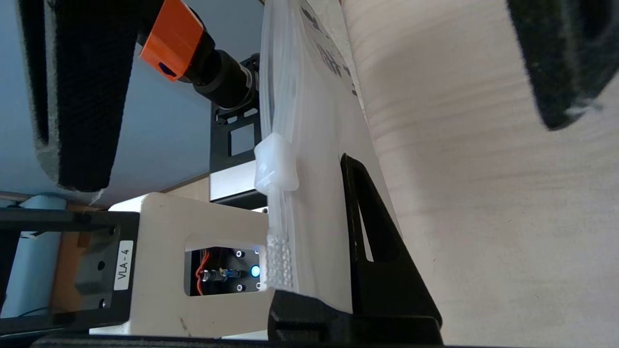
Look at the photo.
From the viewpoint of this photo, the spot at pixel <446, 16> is 250 mm away.
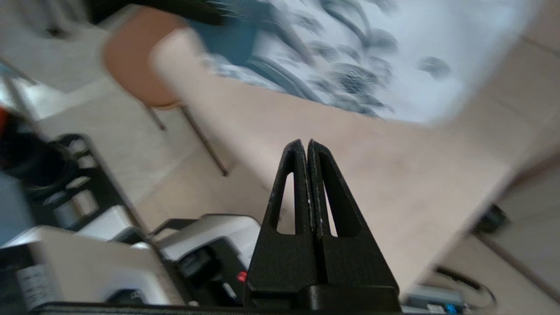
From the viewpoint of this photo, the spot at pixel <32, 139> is 484 mm away.
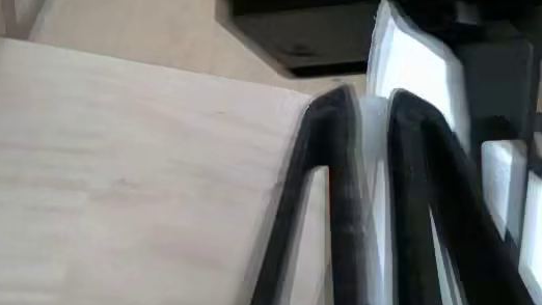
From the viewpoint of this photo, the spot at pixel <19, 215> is 300 mm away.
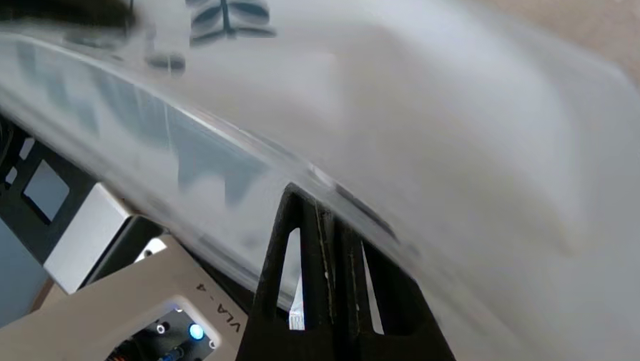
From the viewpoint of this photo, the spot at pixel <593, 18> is 178 mm away.
